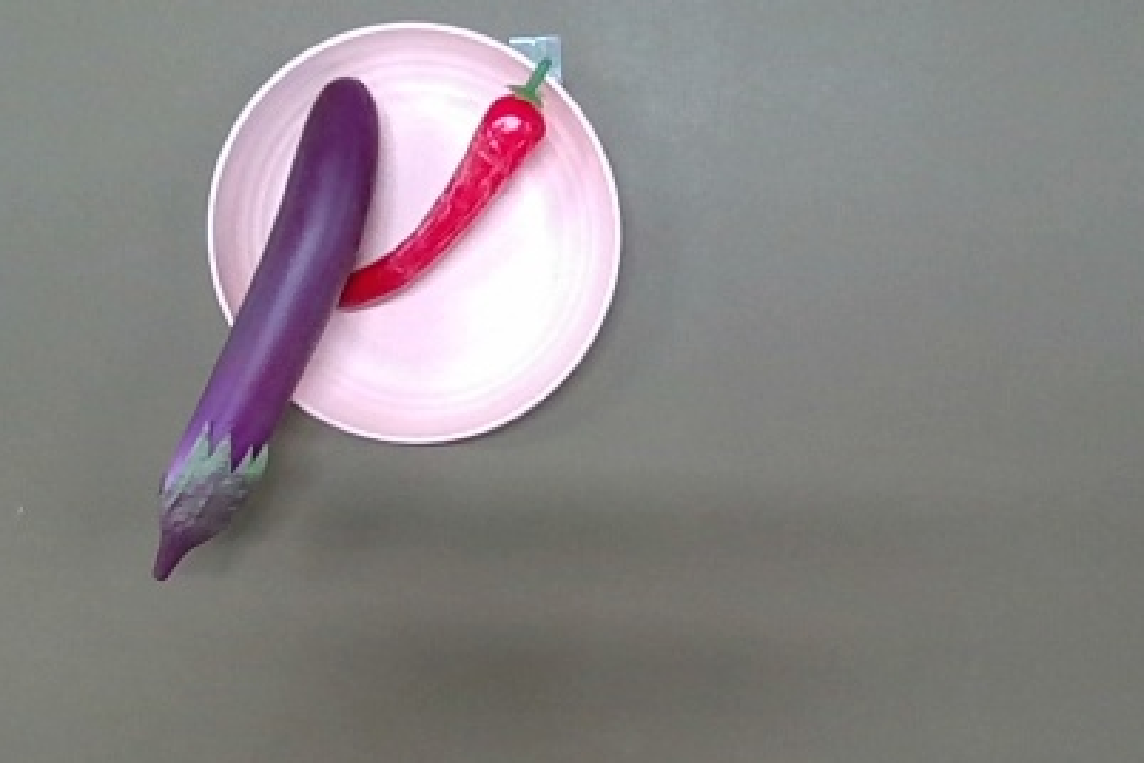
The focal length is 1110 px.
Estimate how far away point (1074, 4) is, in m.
0.52
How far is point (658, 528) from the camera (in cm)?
56.0
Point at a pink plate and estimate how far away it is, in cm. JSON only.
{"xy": [536, 340], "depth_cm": 53.8}
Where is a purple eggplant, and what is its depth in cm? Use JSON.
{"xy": [280, 314], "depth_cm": 49.4}
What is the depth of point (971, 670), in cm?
56.3
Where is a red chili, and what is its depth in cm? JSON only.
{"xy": [451, 212], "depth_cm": 51.8}
